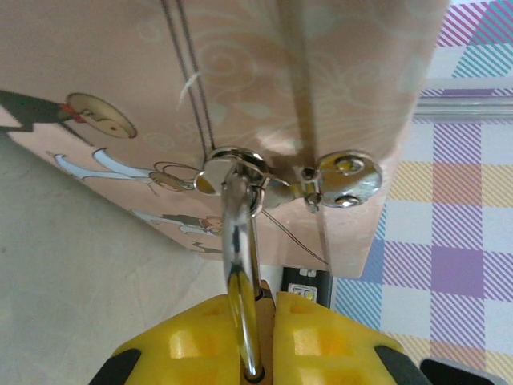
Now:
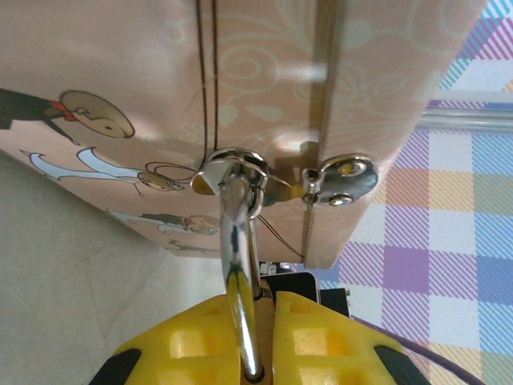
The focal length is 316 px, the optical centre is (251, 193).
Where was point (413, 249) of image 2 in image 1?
[464, 250]
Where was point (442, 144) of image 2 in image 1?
[496, 136]
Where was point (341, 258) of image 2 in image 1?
[386, 260]
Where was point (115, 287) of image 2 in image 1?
[160, 294]
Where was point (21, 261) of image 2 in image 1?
[77, 274]
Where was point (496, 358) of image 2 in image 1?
out of view
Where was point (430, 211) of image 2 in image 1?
[483, 209]
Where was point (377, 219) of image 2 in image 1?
[423, 218]
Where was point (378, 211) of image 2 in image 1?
[424, 210]
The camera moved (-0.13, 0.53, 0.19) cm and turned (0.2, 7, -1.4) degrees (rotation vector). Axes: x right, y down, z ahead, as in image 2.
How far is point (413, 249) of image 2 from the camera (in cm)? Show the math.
Match in image 1: (464, 250)
Lens distortion: small
Without the rotation = (464, 250) rotated by (-0.2, -7, 1.4) degrees = (411, 252)
Parallax in y = 252 - 249 = 3 px, too small to triangulate
Depth by eye ≈ 64.9 cm
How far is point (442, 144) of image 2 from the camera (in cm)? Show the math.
Match in image 1: (496, 136)
Lens distortion: small
Without the rotation = (496, 136) rotated by (-0.2, -7, 1.4) degrees = (440, 147)
Parallax in y = 147 - 144 = 3 px, too small to triangulate
Depth by eye ≈ 69.8 cm
